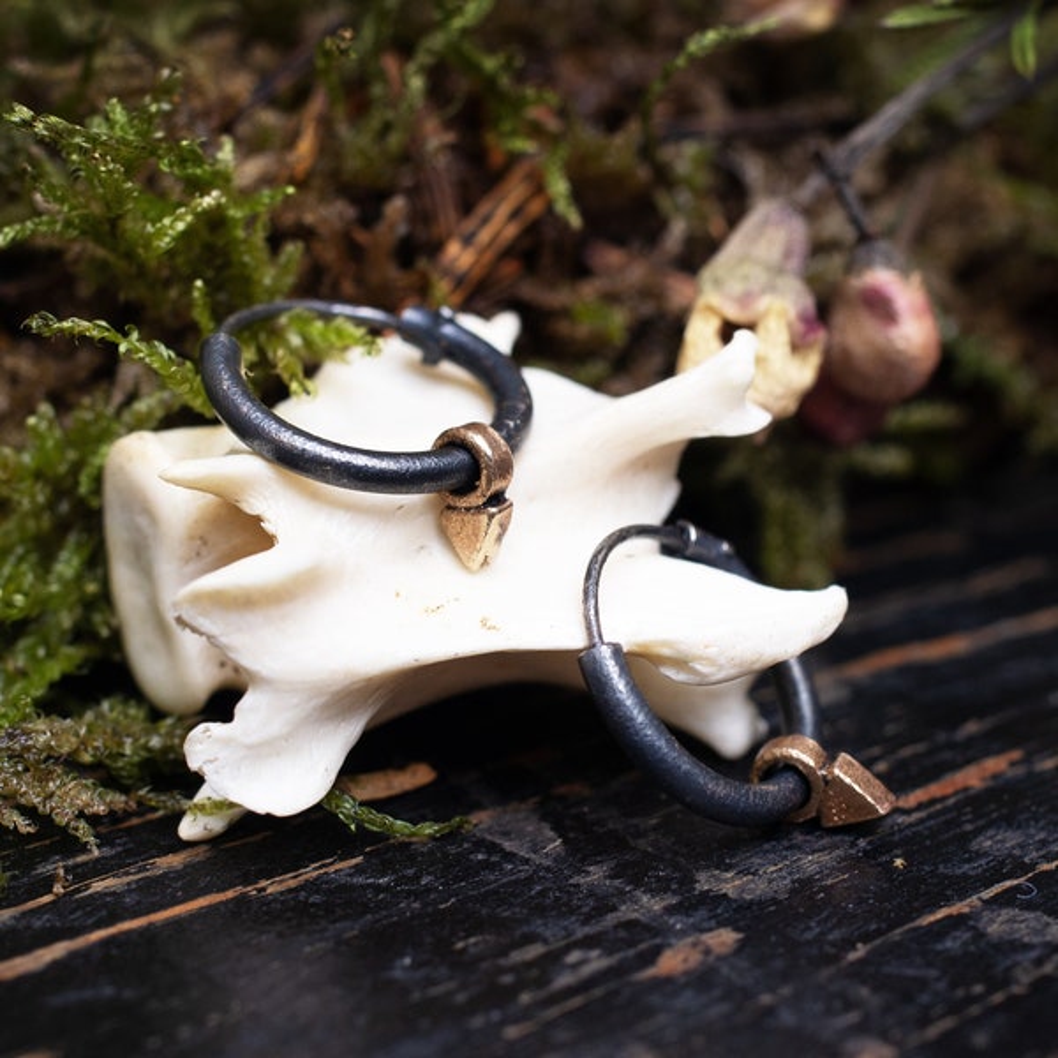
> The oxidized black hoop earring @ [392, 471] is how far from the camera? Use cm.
10.7
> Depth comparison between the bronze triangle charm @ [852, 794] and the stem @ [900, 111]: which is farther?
stem
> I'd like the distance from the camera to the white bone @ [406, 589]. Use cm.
11.0
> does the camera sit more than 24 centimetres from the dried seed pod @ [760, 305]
nope
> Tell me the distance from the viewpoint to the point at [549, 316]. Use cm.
14.7
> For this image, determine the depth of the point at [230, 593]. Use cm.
10.5
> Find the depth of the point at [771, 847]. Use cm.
11.1
